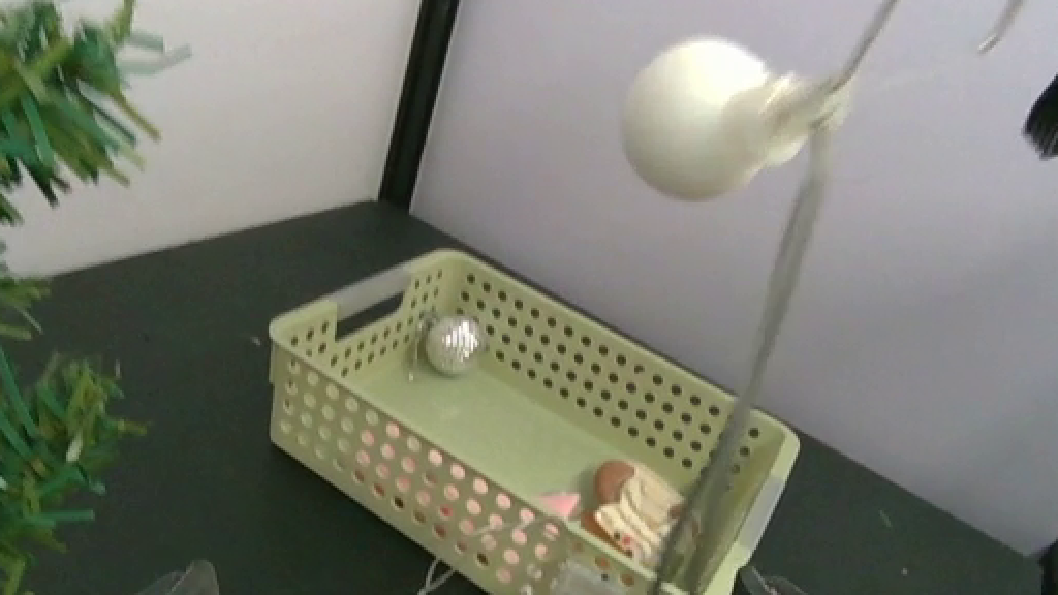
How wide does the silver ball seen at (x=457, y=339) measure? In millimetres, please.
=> 47 mm
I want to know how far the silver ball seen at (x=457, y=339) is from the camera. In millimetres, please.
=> 613 mm
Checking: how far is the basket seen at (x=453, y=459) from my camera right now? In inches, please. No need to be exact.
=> 17 in
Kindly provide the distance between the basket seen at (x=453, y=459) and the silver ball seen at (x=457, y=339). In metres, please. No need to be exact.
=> 0.19 m
